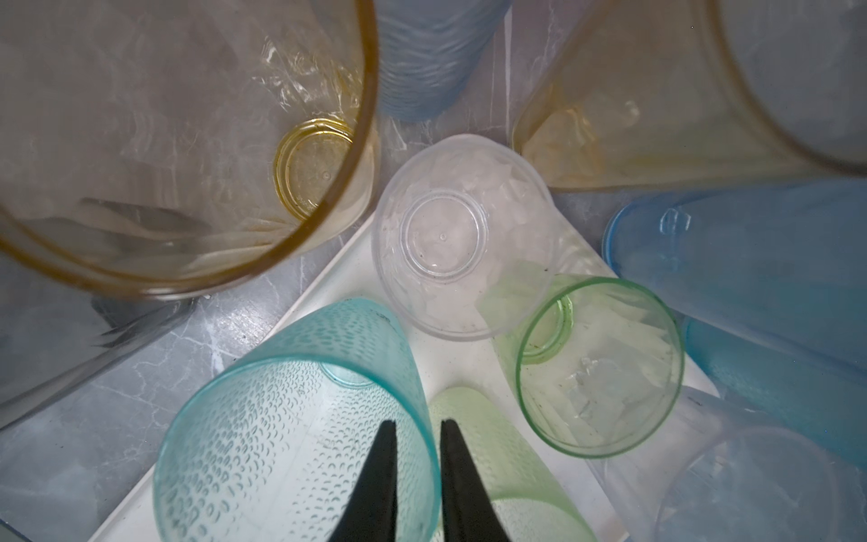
Relative to the pale green dimpled tumbler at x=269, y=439, does the gripper go toward or away from it when sliding slightly right in the camera's view? -> Away from.
Moving the pale green dimpled tumbler away from the photo's centre by pushing: which side is the pusher on, left or right? -> Right.
